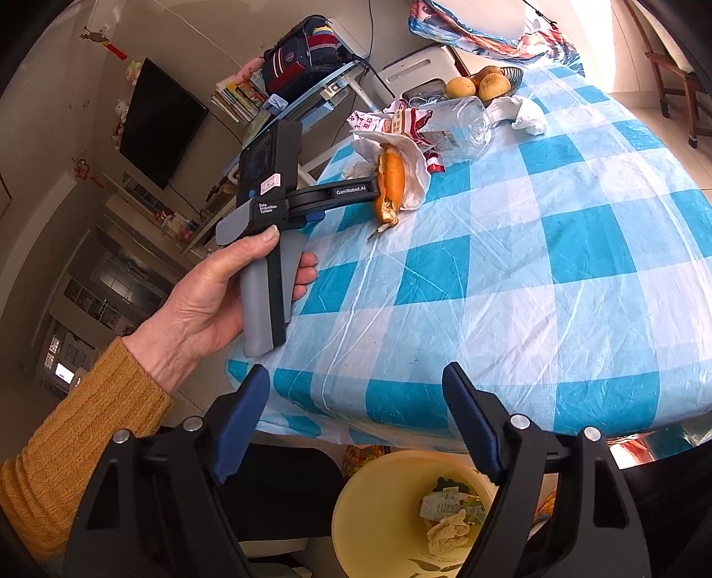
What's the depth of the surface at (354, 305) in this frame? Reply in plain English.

From the lens, the surface at (354, 305) is about 22.2cm away.

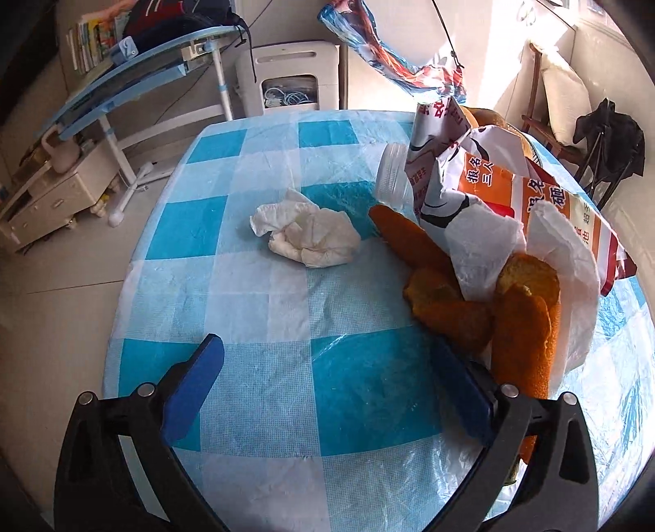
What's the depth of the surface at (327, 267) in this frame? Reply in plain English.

From the lens, the surface at (327, 267) is about 13.7cm away.

